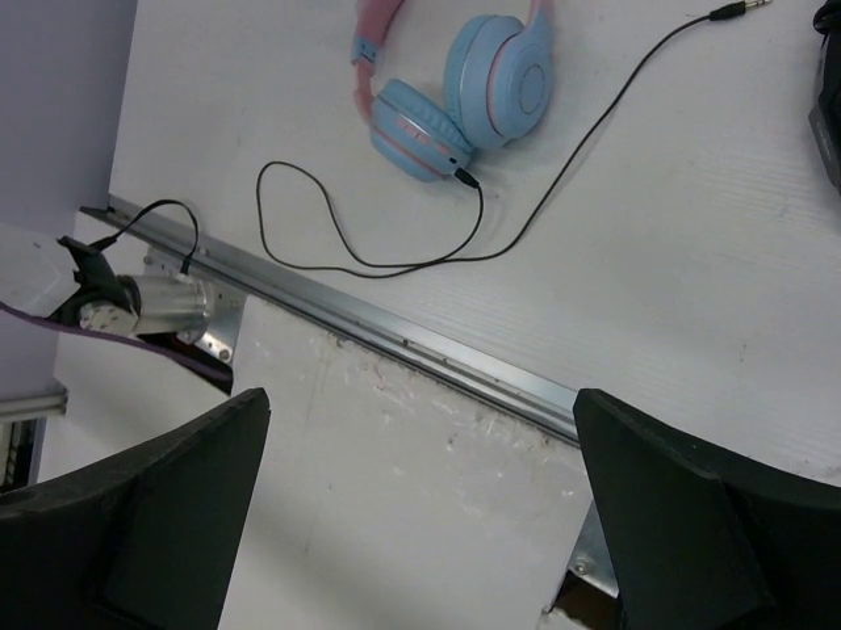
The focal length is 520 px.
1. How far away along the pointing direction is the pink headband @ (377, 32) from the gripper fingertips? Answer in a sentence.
Depth-wise, along the approach, the pink headband @ (377, 32) lies in front of the fingers by 16.5 inches.
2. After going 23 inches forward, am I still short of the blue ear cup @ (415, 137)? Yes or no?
No
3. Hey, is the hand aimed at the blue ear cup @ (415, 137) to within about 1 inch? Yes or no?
No
